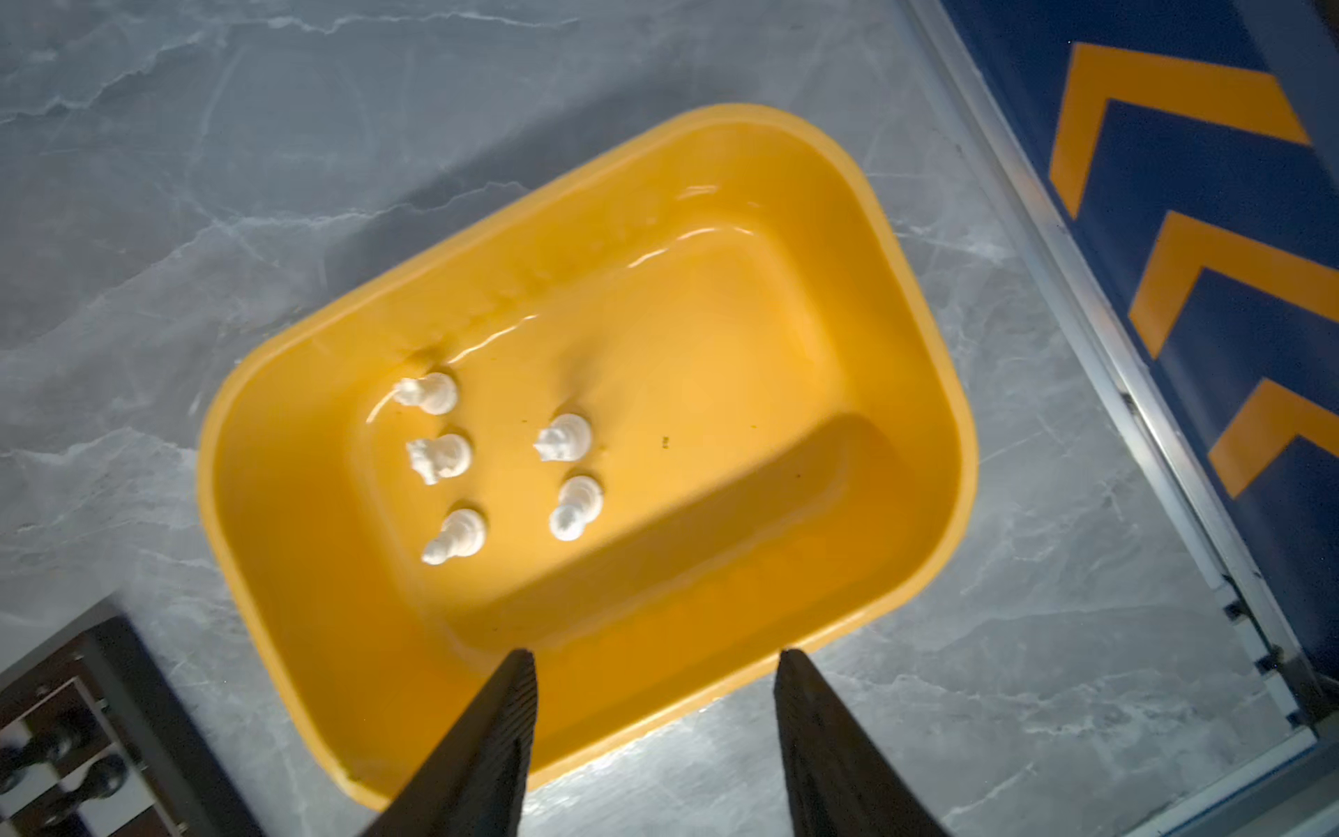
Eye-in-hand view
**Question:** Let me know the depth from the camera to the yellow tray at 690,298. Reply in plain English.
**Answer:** The yellow tray at 690,298 has a depth from the camera of 0.21 m.

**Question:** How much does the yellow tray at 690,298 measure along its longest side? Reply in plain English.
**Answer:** The longest visible dimension of the yellow tray at 690,298 is 0.24 m.

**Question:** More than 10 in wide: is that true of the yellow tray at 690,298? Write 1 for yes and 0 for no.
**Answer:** 0

